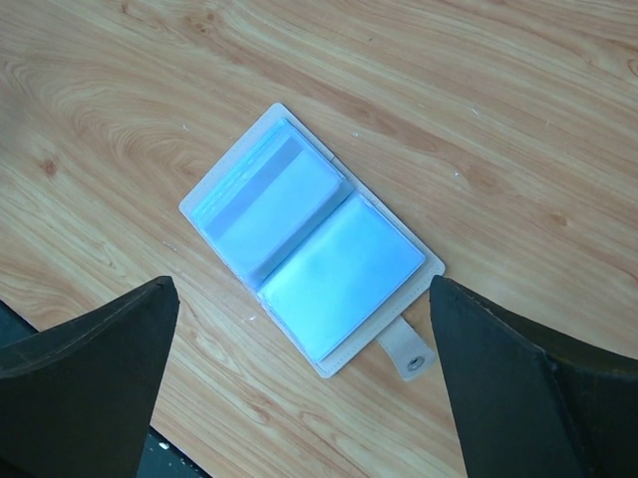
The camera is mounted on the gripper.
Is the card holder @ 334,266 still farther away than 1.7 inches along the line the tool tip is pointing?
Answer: yes
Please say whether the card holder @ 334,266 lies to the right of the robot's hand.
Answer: yes
